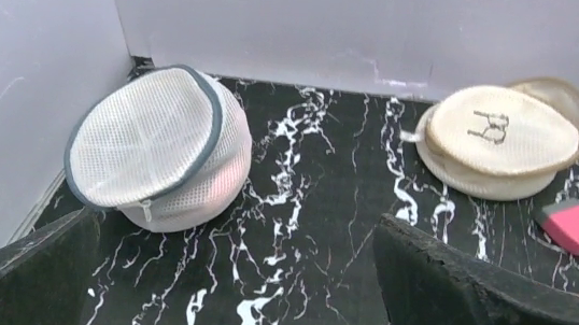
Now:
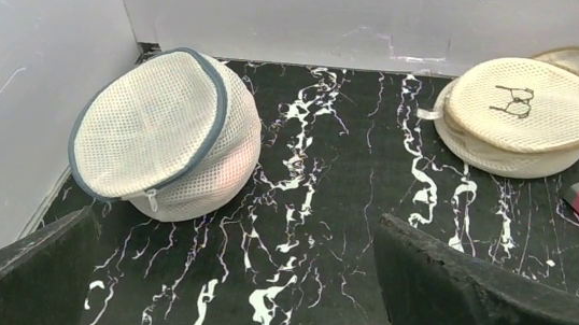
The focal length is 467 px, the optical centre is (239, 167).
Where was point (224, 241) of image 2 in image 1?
[213, 253]
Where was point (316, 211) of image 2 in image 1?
[303, 226]
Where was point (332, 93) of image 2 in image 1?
[319, 112]
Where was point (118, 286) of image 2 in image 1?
[109, 294]
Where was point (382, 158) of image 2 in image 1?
[366, 177]
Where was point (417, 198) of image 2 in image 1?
[398, 216]
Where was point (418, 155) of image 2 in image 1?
[400, 175]
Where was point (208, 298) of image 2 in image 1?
[197, 308]
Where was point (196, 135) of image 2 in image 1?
[191, 149]
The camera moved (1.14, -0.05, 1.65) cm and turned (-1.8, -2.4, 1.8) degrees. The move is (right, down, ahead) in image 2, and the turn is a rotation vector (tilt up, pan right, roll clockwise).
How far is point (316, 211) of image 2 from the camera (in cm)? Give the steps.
Same point in image 1: (303, 226)
Lens distortion: small
Corrected for the turn = (303, 226) rotated by (1.8, 2.4, -1.8) degrees = (324, 209)
Parallax in x = 324 − 316 = 8 px, too small to triangulate
Estimated depth ≈ 47.4 cm
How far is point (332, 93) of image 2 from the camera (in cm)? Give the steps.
Same point in image 1: (319, 112)
Lens distortion: small
Corrected for the turn = (319, 112) rotated by (1.8, 2.4, -1.8) degrees = (338, 94)
Parallax in x = 338 − 332 = 6 px, too small to triangulate
Estimated depth ≈ 59.3 cm
